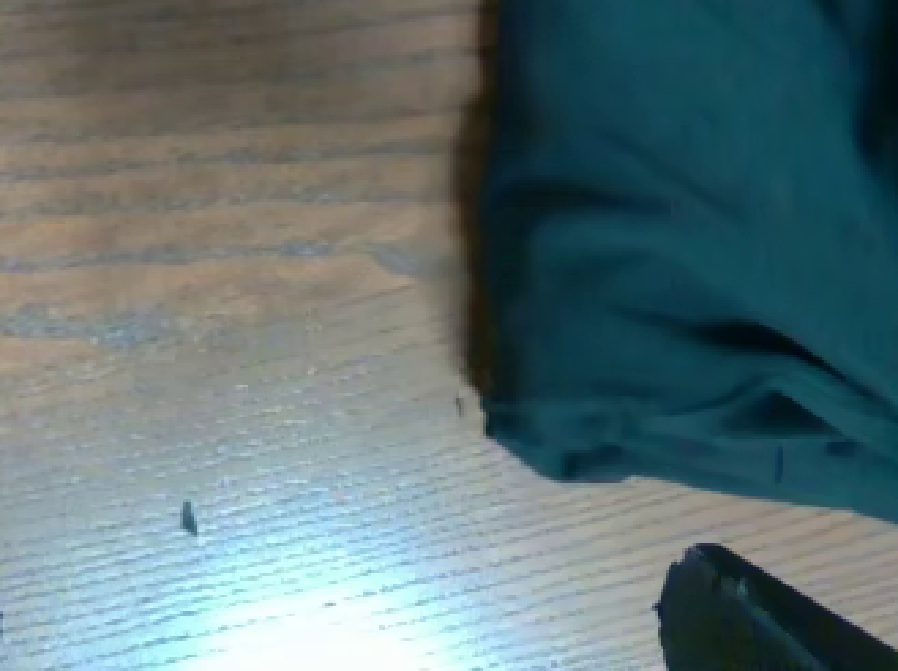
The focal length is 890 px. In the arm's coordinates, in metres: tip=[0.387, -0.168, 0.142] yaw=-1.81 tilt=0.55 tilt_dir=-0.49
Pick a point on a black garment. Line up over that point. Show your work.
Black garment: at (760, 345)
Spot straight below the gripper: (247, 441)
Error right in the picture ≈ 0.143 m
Error up in the picture ≈ 0.028 m
Picture right, in the arm's axes = (cos(yaw), sin(yaw)) = (cos(-1.81), sin(-1.81)) = (-0.237, -0.972)
Picture up, in the arm's axes = (-sin(yaw), cos(yaw)) = (0.972, -0.237)
Move = error right · picture right + error up · picture up = 0.143 · (-0.237, -0.972) + 0.028 · (0.972, -0.237) = (-0.007, -0.146) m
Goal = tip + move = (0.387, -0.168) + (-0.007, -0.146) = (0.380, -0.314) m
Distance to move = √((-0.007)² + (-0.146)²) = 0.146 m
Lined up to begin with (within 0.02 m)? 0.146 ≥ 0.02, so no
